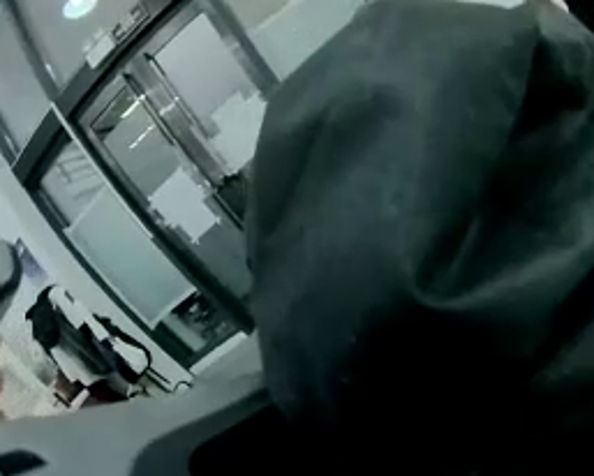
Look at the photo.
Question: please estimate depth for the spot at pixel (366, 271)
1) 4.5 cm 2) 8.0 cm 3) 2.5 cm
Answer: 2

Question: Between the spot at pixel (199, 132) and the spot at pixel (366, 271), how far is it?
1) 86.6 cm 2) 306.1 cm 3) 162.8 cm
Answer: 2

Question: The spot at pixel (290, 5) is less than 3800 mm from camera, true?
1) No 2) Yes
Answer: 2

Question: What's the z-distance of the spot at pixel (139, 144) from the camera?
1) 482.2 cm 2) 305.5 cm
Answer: 2

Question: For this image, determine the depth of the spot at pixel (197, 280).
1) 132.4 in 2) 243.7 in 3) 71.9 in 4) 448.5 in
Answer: 1

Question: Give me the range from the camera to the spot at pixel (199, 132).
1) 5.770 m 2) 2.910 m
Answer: 2

